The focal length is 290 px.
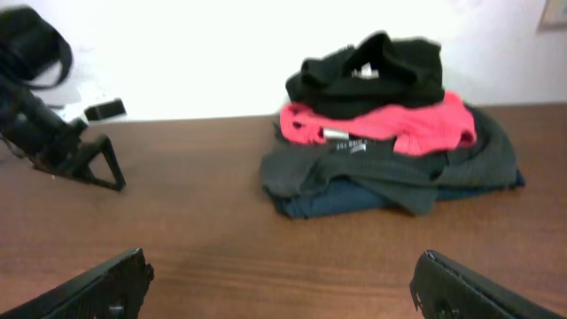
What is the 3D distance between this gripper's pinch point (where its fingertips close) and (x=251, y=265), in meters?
0.220

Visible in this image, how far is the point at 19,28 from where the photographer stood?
32.0 centimetres

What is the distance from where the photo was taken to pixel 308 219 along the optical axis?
347 mm

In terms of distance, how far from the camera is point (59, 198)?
17.69 inches

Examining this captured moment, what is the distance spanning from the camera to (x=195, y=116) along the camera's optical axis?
67.2 cm

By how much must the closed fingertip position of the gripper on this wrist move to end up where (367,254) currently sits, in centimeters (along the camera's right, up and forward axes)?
(8.9, -6.4, 20.0)

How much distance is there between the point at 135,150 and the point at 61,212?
17.9cm

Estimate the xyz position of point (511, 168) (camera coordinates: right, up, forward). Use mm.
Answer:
(254, -11, 314)

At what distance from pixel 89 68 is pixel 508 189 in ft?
2.656

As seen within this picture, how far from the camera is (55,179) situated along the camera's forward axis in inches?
19.68

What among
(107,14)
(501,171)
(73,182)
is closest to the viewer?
(501,171)

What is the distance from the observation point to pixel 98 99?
39.0 cm

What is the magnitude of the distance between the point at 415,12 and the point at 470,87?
182 millimetres

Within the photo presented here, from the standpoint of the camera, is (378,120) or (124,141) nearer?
(378,120)

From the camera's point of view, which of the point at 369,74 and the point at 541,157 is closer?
the point at 369,74

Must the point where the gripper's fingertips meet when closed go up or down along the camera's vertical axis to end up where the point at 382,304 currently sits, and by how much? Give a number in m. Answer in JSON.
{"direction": "down", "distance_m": 0.092}

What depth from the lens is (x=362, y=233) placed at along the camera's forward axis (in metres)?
0.319

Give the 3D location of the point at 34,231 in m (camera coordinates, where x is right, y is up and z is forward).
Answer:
(-0.335, -0.099, 0.386)

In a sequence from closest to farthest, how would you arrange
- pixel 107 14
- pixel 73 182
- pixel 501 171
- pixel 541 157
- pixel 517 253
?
pixel 517 253
pixel 501 171
pixel 541 157
pixel 73 182
pixel 107 14

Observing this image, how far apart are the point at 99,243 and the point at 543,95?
0.771m

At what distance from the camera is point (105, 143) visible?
0.360 meters

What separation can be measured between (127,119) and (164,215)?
425 millimetres

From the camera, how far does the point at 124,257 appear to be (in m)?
0.083

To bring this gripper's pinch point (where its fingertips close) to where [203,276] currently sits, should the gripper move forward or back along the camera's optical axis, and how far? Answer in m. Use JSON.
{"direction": "forward", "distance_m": 0.200}

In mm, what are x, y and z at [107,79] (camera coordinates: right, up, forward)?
(-396, 181, 652)

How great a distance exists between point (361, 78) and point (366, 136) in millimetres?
69

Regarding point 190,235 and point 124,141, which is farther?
point 124,141
